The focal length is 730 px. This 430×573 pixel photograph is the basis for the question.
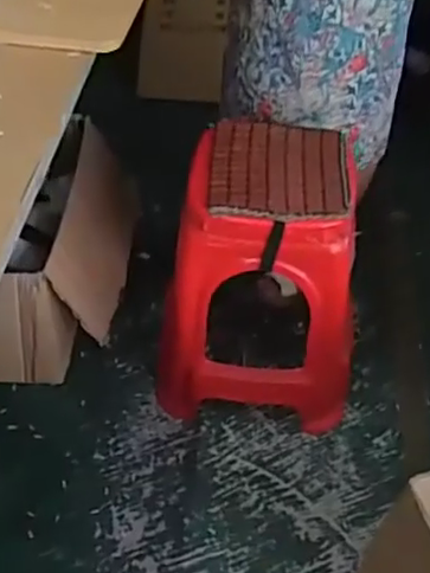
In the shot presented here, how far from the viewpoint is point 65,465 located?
4.460ft

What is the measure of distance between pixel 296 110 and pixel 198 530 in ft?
2.65

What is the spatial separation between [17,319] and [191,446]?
0.41 meters

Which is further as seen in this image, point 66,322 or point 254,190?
point 66,322

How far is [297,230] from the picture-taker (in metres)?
1.19

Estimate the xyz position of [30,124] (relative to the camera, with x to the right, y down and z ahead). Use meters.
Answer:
(-0.203, -0.173, 0.831)

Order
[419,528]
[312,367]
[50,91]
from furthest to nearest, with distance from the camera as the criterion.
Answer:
[312,367] > [50,91] > [419,528]

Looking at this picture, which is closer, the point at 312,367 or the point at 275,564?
the point at 275,564

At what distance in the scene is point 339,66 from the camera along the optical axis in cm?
138.4

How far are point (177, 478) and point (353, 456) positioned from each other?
1.140 feet

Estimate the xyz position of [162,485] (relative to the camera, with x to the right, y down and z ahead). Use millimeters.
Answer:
(-99, 376, 1334)

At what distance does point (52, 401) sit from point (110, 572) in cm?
40.5

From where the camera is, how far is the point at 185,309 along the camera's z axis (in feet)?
4.35

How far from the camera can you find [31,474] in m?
1.34

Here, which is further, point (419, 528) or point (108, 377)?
point (108, 377)

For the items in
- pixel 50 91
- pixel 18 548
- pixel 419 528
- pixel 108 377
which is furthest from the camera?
pixel 108 377

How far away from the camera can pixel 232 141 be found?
1317mm

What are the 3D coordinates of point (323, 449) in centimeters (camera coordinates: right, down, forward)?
(21.4, 32.0, 140.4)

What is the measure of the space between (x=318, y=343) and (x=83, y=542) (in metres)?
0.55

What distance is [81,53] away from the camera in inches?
36.81

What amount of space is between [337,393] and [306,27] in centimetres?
65.7

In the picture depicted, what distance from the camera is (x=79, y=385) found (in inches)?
59.20

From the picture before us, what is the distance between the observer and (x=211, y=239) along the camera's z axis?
3.944 feet
